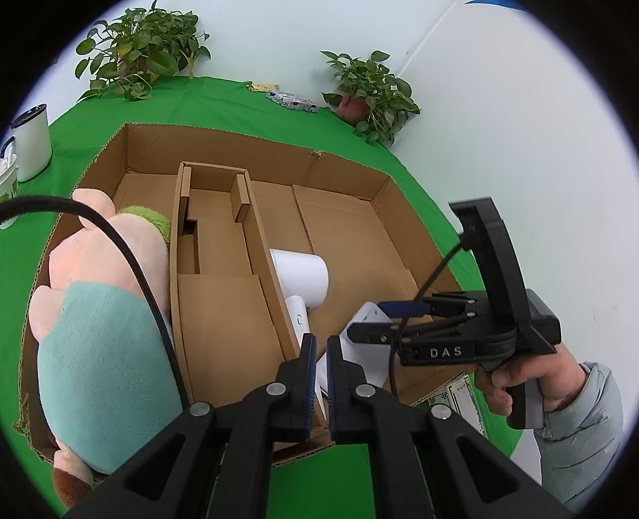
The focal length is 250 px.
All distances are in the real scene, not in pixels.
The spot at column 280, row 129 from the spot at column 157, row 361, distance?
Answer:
It comes to 637 mm.
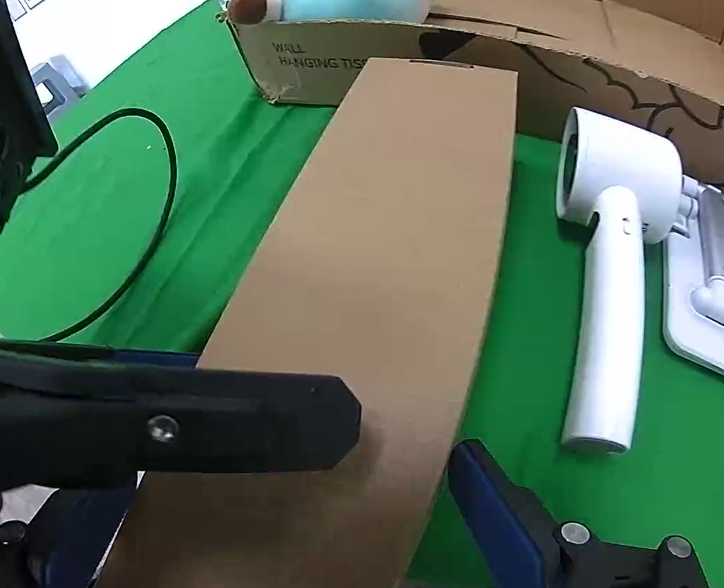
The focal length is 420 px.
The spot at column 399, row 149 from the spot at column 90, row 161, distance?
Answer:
It comes to 305 mm.
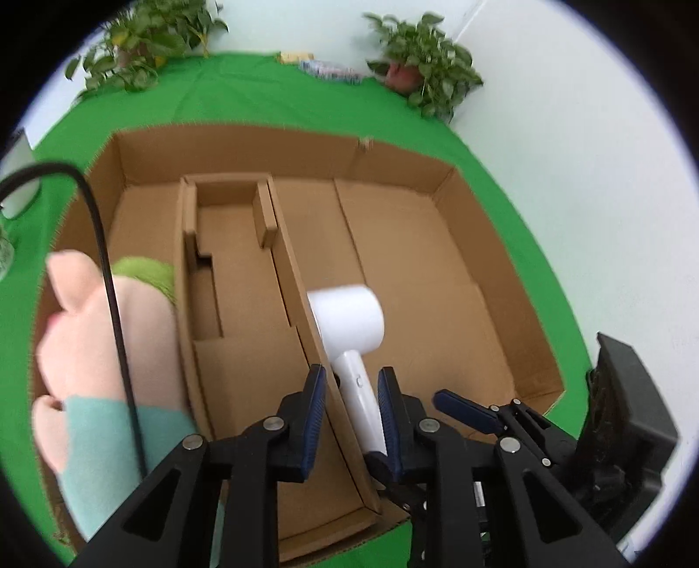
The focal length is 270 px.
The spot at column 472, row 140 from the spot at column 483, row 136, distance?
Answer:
It comes to 43 mm.
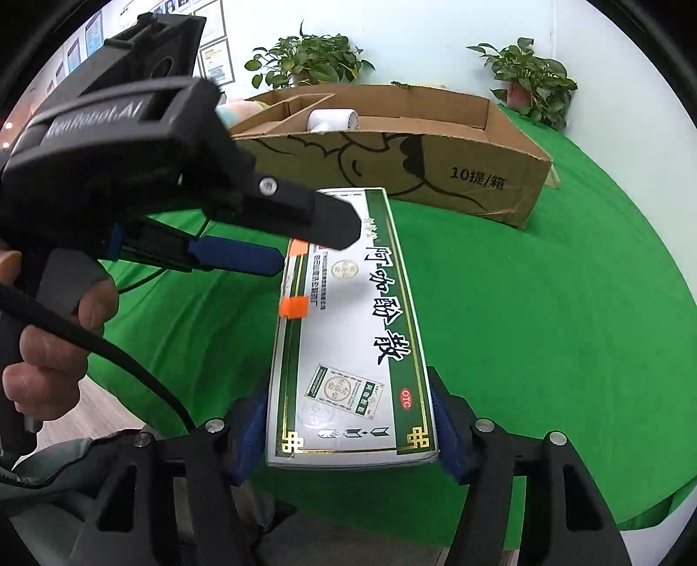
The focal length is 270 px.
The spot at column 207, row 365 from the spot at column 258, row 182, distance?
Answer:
It comes to 142 mm.
